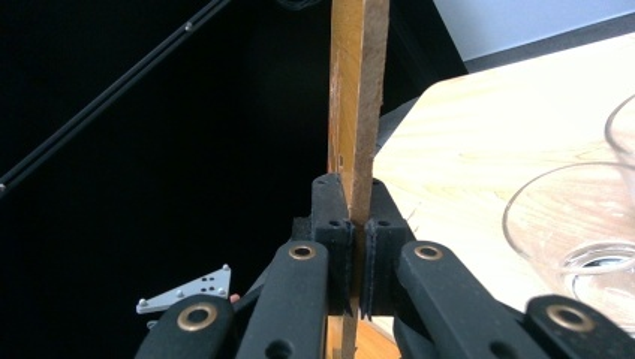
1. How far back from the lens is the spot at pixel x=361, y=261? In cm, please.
About 8cm from the camera.
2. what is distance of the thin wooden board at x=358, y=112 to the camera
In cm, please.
About 7cm.
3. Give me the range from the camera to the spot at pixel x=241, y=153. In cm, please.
Looks like 125cm.
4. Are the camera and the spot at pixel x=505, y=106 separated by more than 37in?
No.
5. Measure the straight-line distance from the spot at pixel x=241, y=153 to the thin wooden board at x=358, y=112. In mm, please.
Approximately 1214mm.
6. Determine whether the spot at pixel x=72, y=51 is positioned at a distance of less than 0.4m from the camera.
No.
